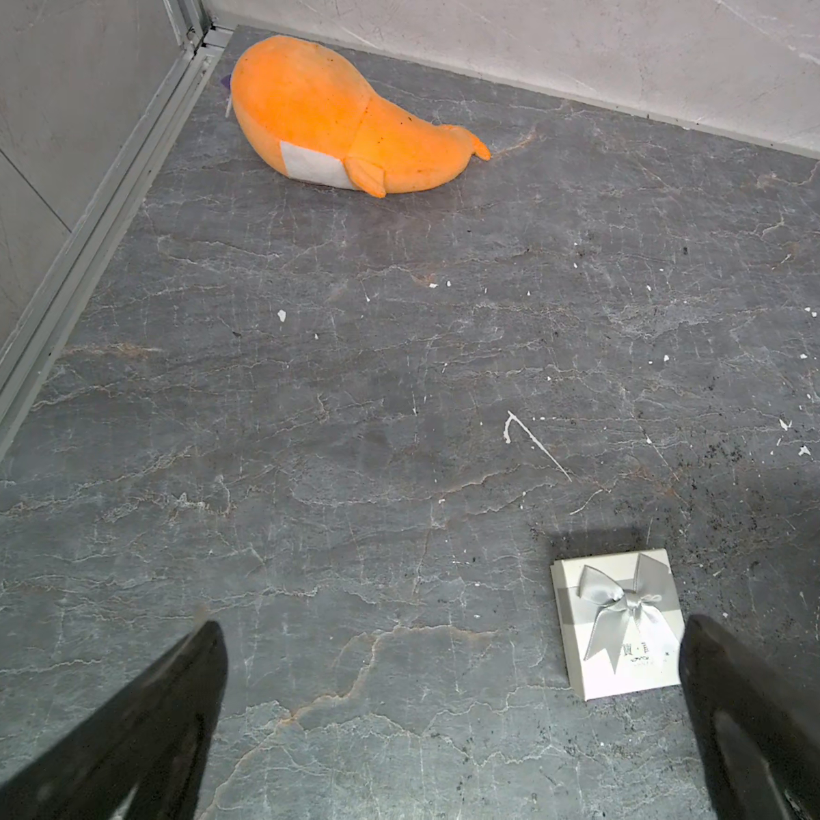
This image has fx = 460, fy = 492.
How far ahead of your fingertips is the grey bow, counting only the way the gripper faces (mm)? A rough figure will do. 139
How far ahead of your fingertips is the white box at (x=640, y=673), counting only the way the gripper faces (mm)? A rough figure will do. 115
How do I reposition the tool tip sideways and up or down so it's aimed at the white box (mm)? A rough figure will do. right by 113, down by 182
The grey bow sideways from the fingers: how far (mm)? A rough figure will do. right by 109
